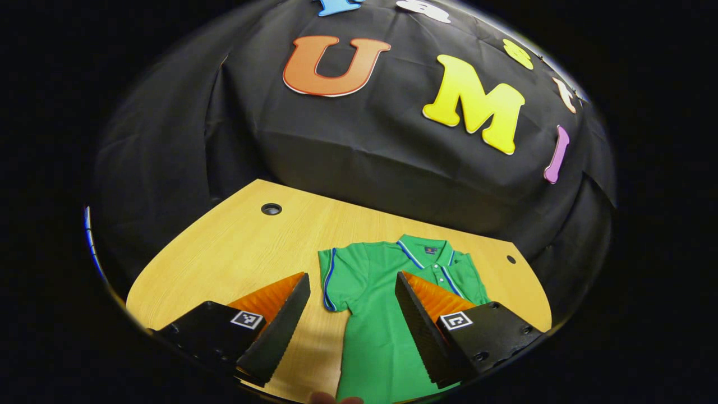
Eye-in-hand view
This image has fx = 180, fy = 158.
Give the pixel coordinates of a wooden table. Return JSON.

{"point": [235, 252]}

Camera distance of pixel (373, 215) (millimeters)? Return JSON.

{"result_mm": 525}

